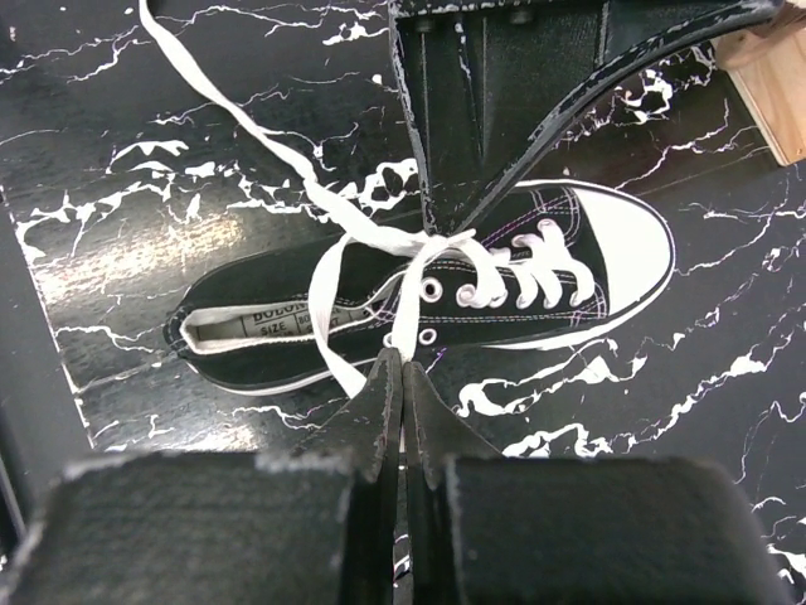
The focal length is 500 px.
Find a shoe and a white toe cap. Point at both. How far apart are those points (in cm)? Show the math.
Shoe: pixel (581, 252), depth ≈ 24.0 cm
White toe cap: pixel (634, 236), depth ≈ 25.4 cm
Gap in the image plane ≈ 3.4 cm
Depth gap = 25.4 - 24.0 = 1.4 cm
Straight-line distance = √(gap in the image plane² + depth gap²) = √(3.4² + 1.4²) = 3.7 cm
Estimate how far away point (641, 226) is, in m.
0.257
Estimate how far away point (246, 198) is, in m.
0.253
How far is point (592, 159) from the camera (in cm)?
30.7
